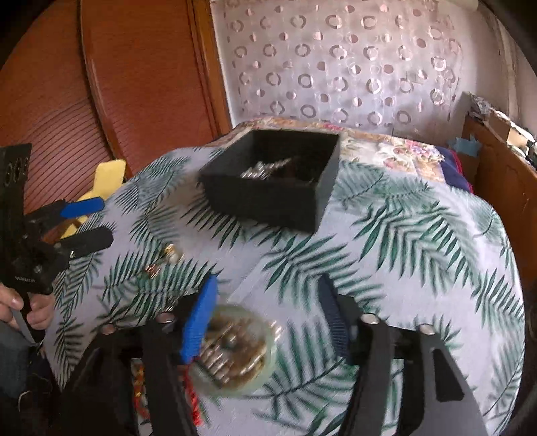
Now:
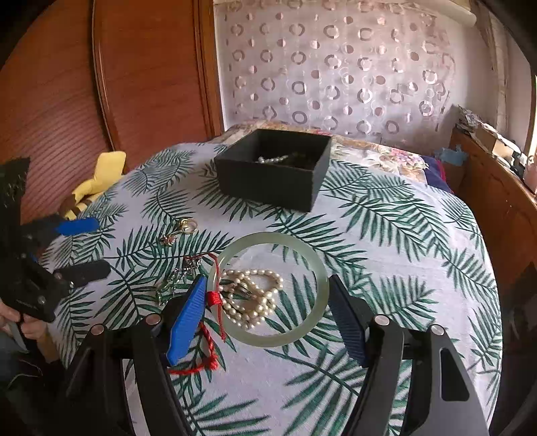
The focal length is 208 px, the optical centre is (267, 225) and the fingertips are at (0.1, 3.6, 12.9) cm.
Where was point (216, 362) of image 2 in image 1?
[199, 417]
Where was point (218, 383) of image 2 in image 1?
[203, 434]
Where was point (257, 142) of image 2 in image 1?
[252, 146]
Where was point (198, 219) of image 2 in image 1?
[185, 244]
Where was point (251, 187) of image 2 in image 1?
[243, 205]
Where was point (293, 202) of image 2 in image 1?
[294, 222]
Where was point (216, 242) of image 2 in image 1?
[203, 276]
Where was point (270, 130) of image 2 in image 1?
[267, 130]
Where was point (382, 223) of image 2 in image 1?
[403, 245]
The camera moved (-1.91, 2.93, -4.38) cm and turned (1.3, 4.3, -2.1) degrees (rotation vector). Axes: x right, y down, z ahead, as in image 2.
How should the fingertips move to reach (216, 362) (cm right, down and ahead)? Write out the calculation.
In image 1: (199, 417)
Lens distortion: too large to triangulate
Depth by eye ≈ 12.3 cm
Right of the camera ≈ -3.7 cm
Down from the camera ≈ 9.9 cm
From the fingertips = (right, down, depth) − fingertips = (-3.7, 9.9, 12.3) − (0.1, 3.6, 12.9) = (-3.8, 6.3, -0.6) cm
Would the fingertips close on that exact spot? no
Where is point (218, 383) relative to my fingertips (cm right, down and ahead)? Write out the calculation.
In image 1: (203, 434)
Lens distortion: too large to triangulate
Depth by eye ≈ 11.4 cm
Right of the camera ≈ -3.6 cm
Down from the camera ≈ 11.4 cm
From the fingertips = (right, down, depth) − fingertips = (-3.6, 11.4, 11.4) − (0.1, 3.6, 12.9) = (-3.7, 7.8, -1.5) cm
Would the fingertips close on that exact spot? no
